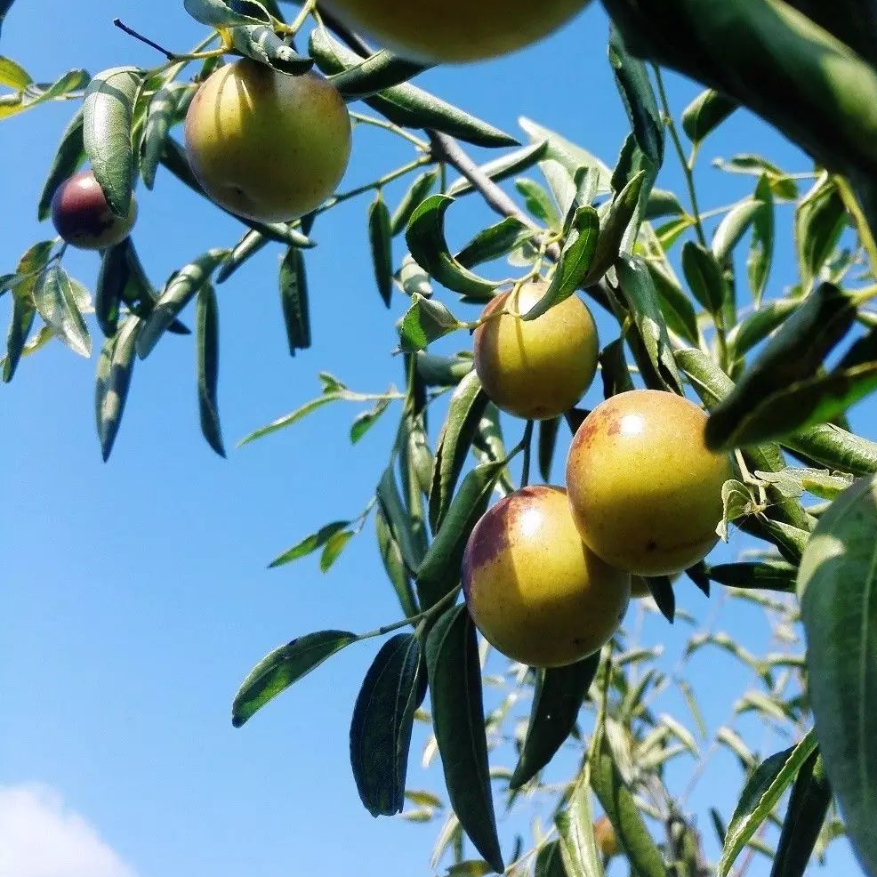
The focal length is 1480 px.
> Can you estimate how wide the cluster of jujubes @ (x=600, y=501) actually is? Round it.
4 cm.
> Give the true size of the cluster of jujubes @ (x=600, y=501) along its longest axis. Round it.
7 cm.
